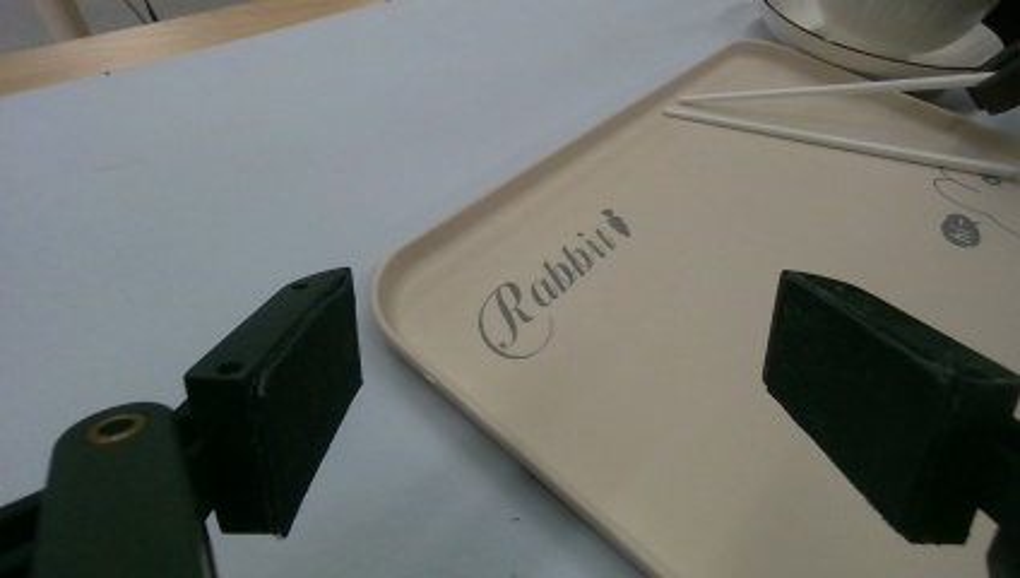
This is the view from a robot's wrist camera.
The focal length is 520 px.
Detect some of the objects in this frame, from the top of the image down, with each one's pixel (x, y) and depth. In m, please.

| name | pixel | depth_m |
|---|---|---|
| white saucer | [795, 22] | 0.384 |
| white chopstick | [944, 80] | 0.335 |
| white chopstick | [893, 152] | 0.320 |
| beige tray | [605, 314] | 0.215 |

